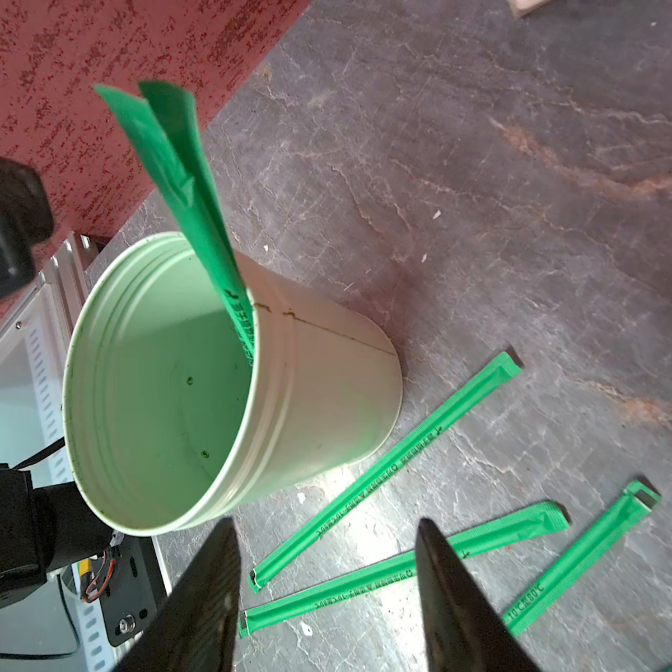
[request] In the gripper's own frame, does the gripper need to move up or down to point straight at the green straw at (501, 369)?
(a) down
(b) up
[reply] a
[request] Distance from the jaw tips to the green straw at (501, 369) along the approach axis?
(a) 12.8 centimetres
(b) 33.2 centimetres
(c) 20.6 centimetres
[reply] a
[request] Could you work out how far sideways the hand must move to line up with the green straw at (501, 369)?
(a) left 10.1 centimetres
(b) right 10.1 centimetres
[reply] b
